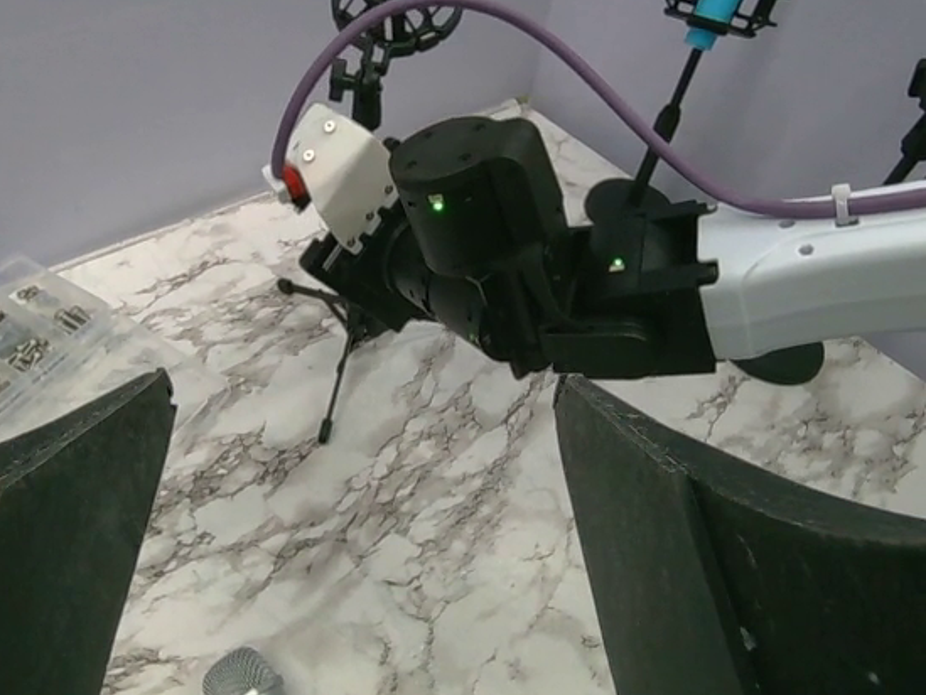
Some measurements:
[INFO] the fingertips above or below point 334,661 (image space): above
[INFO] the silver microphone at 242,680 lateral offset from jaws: 3.5 in to the left
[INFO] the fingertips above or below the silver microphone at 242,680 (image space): above
